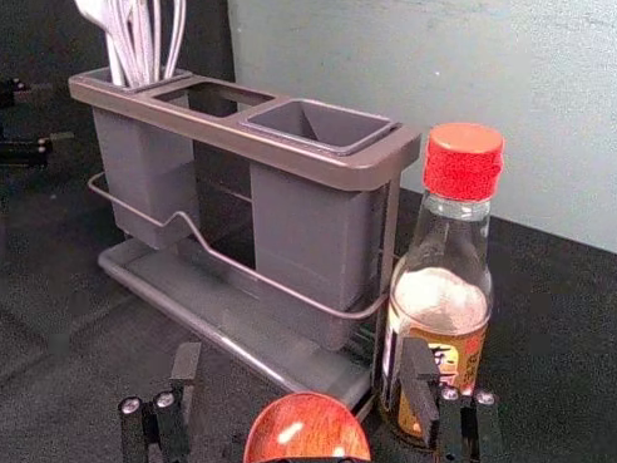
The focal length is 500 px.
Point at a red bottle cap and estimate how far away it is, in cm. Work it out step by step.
Pixel: (463, 153)
Edge pixels: (427, 157), (501, 166)
Size in the image = sqrt((501 - 427)**2 + (166 - 157)**2) = 75 px
Real size ~ 2.9 cm
Distance = focal length * real size / size in the image = 500 * 2.9 / 75 = 19.3 cm
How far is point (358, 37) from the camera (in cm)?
81.1
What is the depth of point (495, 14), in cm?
66.3
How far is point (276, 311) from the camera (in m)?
0.29
